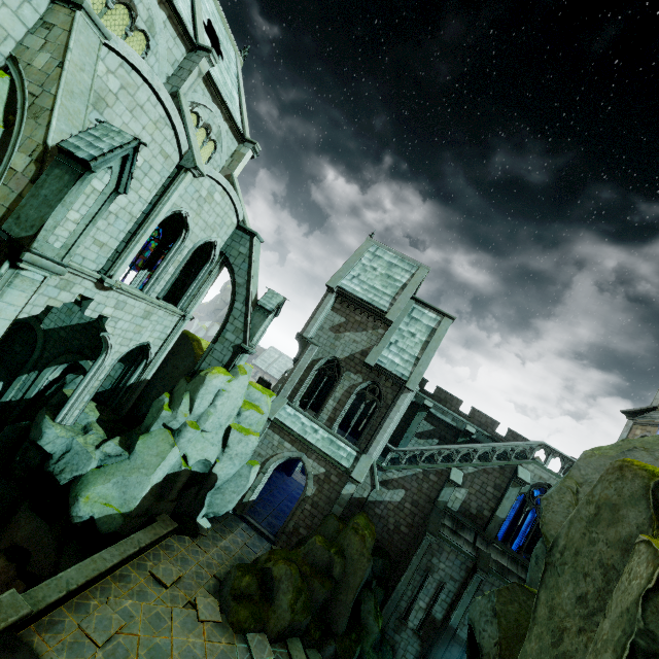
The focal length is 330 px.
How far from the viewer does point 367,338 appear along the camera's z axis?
2291 centimetres

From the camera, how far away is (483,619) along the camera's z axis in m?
7.27

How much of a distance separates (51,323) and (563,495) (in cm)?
2763

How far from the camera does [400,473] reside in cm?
2138

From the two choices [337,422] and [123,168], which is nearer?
[123,168]

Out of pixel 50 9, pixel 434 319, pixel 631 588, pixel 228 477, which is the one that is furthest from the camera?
pixel 434 319

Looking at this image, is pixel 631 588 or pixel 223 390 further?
pixel 223 390

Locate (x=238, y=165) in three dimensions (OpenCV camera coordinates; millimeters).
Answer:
(-5821, -10491, 21047)

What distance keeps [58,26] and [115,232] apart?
6652 mm

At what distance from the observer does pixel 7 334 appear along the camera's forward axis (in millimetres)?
21344

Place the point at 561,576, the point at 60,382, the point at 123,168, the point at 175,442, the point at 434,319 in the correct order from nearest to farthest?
the point at 561,576
the point at 123,168
the point at 175,442
the point at 60,382
the point at 434,319

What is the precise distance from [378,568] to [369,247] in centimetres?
2152

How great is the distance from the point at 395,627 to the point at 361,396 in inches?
671

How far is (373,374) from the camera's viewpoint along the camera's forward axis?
22.3 m

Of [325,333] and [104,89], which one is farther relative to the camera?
[325,333]

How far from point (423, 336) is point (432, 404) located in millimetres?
5035

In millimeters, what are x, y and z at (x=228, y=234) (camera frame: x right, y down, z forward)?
(-6074, -5704, 19734)

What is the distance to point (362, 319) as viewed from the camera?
2322 centimetres

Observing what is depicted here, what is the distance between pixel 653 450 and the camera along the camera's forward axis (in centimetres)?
991

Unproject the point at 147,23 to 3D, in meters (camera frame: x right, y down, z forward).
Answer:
(-7.61, -12.82, 13.79)

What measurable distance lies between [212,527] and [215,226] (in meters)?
16.9

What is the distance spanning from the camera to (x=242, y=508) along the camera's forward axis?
827 inches

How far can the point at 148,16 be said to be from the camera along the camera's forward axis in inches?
540
